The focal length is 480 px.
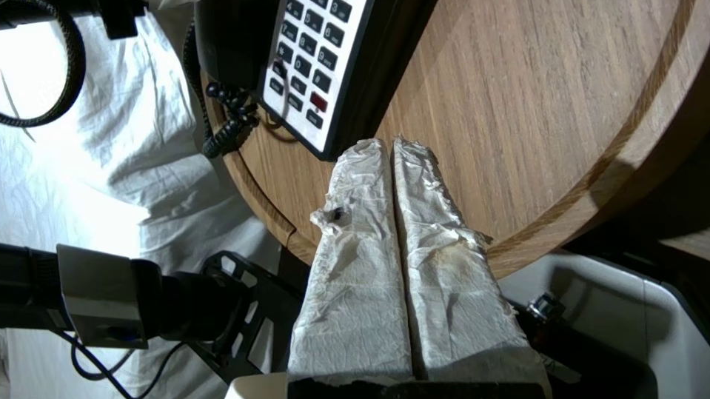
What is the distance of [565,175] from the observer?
24.4cm

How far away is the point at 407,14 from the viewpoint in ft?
0.903

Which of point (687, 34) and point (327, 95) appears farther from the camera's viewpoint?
point (327, 95)

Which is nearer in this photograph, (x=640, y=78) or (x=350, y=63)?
(x=640, y=78)

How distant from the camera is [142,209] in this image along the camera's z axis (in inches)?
24.80

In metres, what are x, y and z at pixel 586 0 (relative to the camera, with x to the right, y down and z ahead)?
(0.112, -0.097, 0.229)

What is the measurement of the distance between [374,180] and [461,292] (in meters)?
0.034

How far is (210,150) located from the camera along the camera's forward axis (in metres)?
0.431

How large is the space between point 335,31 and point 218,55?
0.330 feet

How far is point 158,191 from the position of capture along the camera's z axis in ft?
2.033

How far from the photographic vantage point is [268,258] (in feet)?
2.580

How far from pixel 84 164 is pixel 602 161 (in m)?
0.577

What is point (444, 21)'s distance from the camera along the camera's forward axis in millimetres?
283

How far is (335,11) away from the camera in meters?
0.279

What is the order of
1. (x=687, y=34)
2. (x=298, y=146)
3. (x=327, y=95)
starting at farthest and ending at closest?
(x=298, y=146) → (x=327, y=95) → (x=687, y=34)

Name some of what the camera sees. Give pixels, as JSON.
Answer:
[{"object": "white bin", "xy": [612, 299]}]

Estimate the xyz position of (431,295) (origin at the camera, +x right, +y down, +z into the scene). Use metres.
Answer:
(0.012, 0.015, 0.077)

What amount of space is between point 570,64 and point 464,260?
0.194 meters
